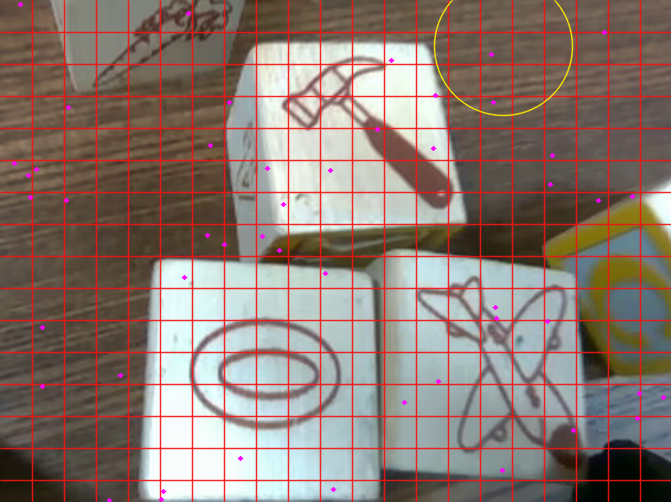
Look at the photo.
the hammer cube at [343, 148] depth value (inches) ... 4.0
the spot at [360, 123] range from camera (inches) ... 4.1
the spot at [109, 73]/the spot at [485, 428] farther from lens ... spot at [109, 73]
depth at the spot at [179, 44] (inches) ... 4.6
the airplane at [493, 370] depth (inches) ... 3.9
